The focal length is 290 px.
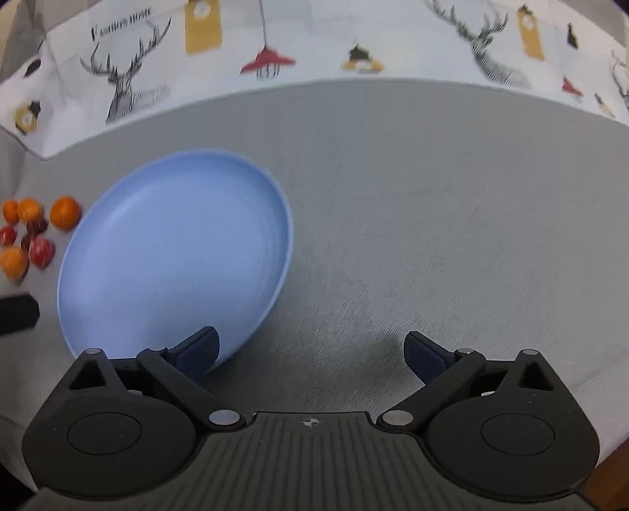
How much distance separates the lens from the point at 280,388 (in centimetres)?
15.7

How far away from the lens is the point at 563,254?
17.9cm

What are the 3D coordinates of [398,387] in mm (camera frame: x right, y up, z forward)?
(49, -70, 151)

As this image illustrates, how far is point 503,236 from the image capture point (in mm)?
195

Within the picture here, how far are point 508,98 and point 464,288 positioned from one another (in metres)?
0.354

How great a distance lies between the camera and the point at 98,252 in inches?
8.34

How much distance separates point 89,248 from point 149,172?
0.087m

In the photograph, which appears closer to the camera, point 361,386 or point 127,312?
point 361,386

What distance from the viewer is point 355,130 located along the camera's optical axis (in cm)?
27.4

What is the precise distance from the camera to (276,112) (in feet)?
1.006

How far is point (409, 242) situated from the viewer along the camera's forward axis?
0.200 metres

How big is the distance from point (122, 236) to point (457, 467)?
0.272 metres

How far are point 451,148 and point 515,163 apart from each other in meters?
0.075

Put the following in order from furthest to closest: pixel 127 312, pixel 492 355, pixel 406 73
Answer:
pixel 406 73, pixel 127 312, pixel 492 355

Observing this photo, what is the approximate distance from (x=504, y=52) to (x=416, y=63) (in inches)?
7.97

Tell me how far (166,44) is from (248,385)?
1.751ft

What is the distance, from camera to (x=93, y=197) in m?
0.272

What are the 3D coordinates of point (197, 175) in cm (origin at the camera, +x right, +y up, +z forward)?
(-9.6, 7.3, 23.0)

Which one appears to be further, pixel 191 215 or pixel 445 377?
pixel 191 215

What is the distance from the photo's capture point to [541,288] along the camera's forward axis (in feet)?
0.551

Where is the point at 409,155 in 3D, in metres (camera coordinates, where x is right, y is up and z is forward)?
(0.091, 0.098, 0.249)

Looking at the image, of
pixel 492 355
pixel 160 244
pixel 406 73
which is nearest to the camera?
pixel 492 355

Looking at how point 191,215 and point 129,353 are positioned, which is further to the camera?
point 191,215
